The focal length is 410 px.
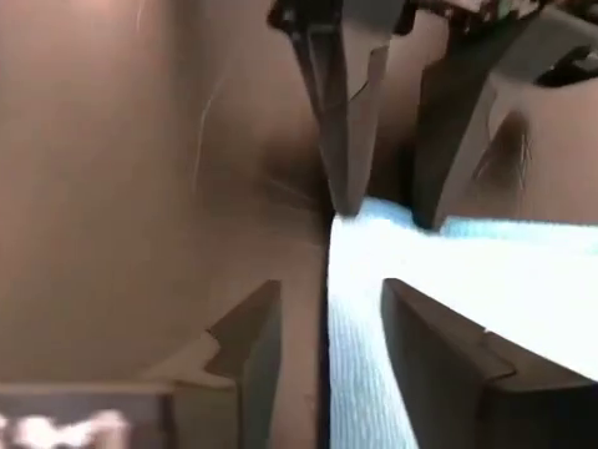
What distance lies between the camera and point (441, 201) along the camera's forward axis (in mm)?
142

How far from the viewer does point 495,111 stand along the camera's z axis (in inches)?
5.33

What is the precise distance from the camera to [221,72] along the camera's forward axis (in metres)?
0.19

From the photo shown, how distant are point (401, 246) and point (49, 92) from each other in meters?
0.16

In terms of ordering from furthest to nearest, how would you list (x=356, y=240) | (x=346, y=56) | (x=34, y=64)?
(x=34, y=64) → (x=356, y=240) → (x=346, y=56)

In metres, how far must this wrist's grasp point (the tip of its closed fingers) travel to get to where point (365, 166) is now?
0.05

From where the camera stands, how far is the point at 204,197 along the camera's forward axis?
15.4 centimetres

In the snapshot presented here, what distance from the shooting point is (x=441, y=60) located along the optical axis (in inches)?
6.27

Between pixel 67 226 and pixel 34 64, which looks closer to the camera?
pixel 67 226

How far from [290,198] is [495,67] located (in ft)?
0.27

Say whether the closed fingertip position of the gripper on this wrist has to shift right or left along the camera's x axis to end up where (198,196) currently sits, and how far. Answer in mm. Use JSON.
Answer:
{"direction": "left", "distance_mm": 47}

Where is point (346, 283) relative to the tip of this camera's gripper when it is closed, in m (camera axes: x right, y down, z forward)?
(0.008, 0.001, 0.032)

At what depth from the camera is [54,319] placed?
12.4cm

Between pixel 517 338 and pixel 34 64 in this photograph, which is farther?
pixel 34 64

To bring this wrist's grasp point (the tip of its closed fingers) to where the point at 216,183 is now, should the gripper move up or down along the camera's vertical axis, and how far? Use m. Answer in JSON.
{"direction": "up", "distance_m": 0.035}

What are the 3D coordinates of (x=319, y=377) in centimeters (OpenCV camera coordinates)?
(0.6, 4.7, 12.5)

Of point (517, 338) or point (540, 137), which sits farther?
point (540, 137)

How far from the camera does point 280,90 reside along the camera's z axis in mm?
189

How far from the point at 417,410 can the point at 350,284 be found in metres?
0.06

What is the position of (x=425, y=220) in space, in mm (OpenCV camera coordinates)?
(46, -2, 149)

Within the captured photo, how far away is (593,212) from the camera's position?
0.17 m

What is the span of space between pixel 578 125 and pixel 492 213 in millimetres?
80

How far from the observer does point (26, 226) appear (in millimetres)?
140

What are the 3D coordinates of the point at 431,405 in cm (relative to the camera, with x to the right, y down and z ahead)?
(2.5, 3.4, 7.6)

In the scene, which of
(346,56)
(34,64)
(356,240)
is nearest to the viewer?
(346,56)

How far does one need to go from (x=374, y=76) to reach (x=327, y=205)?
0.05 m

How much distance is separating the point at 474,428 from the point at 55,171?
0.16 m
